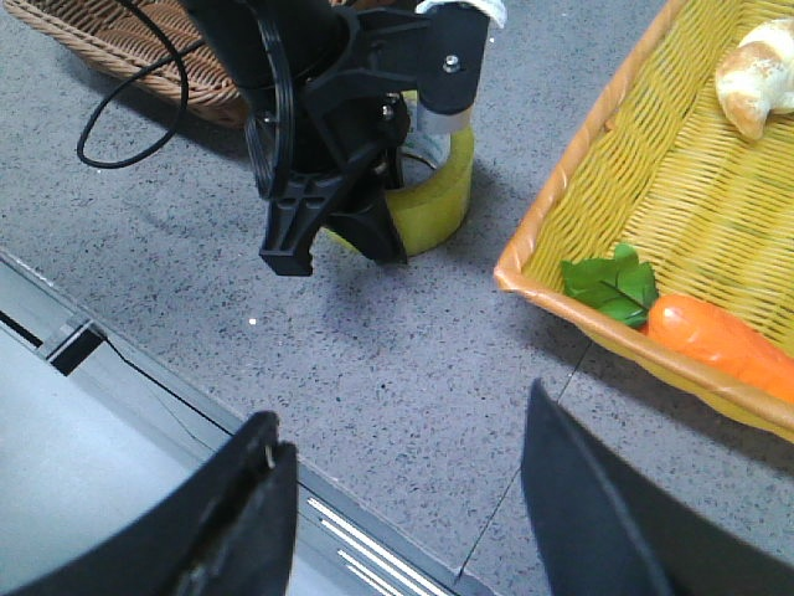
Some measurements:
Prompt: Report fingertip-to-yellow basket at (658, 174) range.
A. 238 mm
B. 364 mm
C. 156 mm
D. 102 mm
Response: B. 364 mm

Prompt: How far forward along the gripper's pointing direction does the orange carrot at (699, 329) sit relative to the gripper's fingertips?
A. 45 mm
B. 182 mm
C. 91 mm
Response: B. 182 mm

Prompt: teleop check: sideways distance from claw to the orange carrot at (699, 329)?
A. left: 148 mm
B. right: 148 mm
Response: B. right: 148 mm

